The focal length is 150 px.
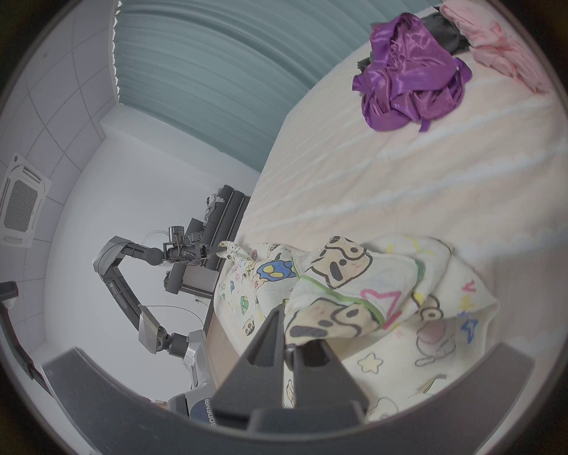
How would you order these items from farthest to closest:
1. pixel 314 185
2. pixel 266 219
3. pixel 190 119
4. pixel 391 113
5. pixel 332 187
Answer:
pixel 190 119, pixel 266 219, pixel 314 185, pixel 332 187, pixel 391 113

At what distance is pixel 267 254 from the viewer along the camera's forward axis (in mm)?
345

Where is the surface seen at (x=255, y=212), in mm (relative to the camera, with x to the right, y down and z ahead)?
(-116, -61, 616)

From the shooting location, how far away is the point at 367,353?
10.2 cm

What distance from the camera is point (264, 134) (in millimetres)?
1738

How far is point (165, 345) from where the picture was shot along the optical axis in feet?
1.179

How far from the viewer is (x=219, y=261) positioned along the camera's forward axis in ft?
6.404

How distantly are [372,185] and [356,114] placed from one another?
22.9 centimetres

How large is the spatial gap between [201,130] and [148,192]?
1.191m

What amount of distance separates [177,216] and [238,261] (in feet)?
7.014

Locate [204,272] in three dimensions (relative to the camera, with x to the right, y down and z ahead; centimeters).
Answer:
(-116.2, 64.8, 204.5)

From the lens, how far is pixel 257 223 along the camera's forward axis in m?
0.530

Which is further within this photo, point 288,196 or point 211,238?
point 211,238

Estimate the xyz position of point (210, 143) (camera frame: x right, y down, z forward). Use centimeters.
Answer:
(-110.6, -127.8, 201.3)

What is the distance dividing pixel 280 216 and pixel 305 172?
0.435 ft

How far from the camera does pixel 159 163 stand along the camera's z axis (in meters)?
1.783

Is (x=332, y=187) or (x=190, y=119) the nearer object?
(x=332, y=187)

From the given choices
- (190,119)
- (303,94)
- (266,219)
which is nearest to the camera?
(266,219)

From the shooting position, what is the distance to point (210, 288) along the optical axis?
2.080 meters

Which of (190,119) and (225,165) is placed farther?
(225,165)

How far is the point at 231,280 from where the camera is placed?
1.495ft

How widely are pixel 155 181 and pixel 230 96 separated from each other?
161.2cm

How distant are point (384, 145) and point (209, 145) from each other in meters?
2.542
